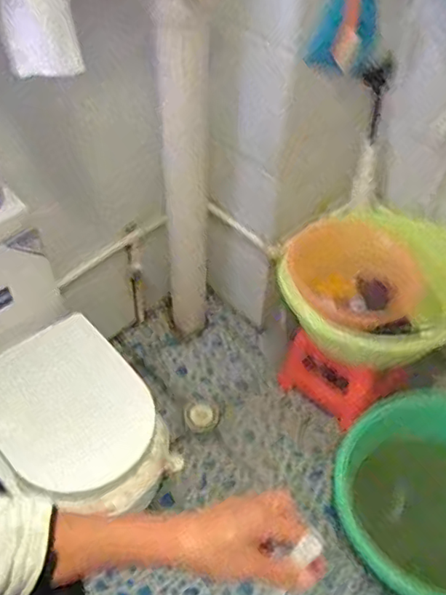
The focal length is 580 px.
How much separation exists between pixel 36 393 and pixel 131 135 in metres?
0.71

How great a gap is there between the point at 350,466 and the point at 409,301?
514 millimetres

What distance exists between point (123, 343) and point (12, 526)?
1.66 meters

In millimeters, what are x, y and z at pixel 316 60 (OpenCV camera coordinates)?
(217, -561, 1505)

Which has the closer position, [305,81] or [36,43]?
[36,43]

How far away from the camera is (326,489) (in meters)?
1.63

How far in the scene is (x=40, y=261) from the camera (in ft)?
4.31

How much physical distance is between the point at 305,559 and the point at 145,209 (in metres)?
1.41

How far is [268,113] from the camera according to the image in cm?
170.7

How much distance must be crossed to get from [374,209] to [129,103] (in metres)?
0.74

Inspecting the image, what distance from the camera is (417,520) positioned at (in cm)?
155.0

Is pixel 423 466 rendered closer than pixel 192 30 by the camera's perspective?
No

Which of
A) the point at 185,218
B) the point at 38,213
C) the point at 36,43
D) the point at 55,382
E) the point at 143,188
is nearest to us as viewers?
the point at 36,43

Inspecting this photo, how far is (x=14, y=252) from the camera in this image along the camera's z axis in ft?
4.10

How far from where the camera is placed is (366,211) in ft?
5.76

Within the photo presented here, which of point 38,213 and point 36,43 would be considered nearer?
point 36,43

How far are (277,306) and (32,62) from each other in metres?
1.18

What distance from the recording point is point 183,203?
1.84m

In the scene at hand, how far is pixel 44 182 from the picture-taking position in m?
1.46

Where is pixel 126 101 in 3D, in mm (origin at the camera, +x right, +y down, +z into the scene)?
(-245, -482, 1487)

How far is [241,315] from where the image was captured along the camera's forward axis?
6.694 feet

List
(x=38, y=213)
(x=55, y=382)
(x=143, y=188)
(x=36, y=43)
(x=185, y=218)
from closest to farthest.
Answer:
(x=36, y=43) → (x=55, y=382) → (x=38, y=213) → (x=143, y=188) → (x=185, y=218)

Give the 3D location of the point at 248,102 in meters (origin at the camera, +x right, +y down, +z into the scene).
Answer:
(0.061, -0.517, 1.647)
